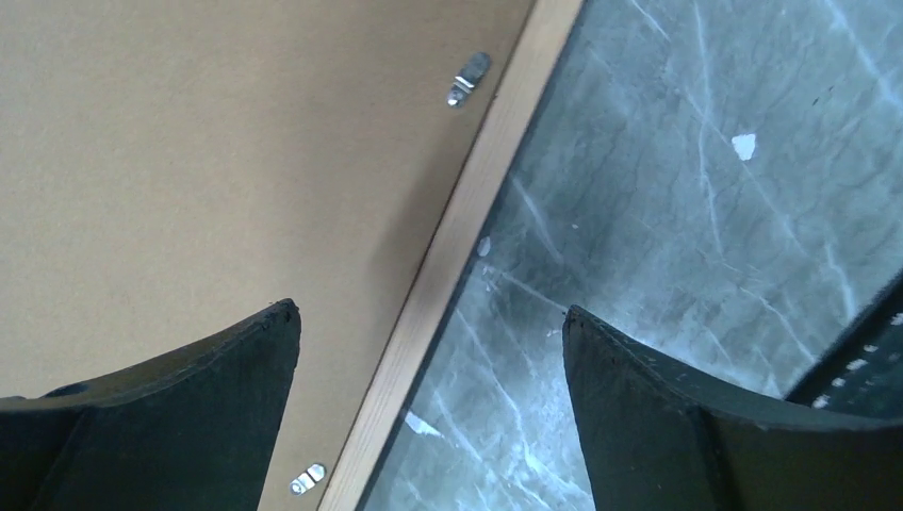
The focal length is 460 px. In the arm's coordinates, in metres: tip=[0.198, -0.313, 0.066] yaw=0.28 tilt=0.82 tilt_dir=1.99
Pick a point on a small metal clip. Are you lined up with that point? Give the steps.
Small metal clip: pixel (475, 69)
Going straight down, the gripper lands at: (447, 295)
Error right in the picture ≈ 0.009 m
Error up in the picture ≈ 0.090 m
Picture right, in the arm's axes = (cos(yaw), sin(yaw)) = (cos(0.28), sin(0.28)) = (0.961, 0.276)
Picture up, in the arm's axes = (-sin(yaw), cos(yaw)) = (-0.276, 0.961)
Move = error right × picture right + error up × picture up = 0.009 × (0.961, 0.276) + 0.090 × (-0.276, 0.961) = (-0.016, 0.089) m
Goal = tip + move = (0.198, -0.313) + (-0.016, 0.089) = (0.182, -0.224) m
Distance to move = √((-0.016)² + 0.089²) = 0.090 m
Lined up (within 0.02 m)? 0.090 ≥ 0.02, so no
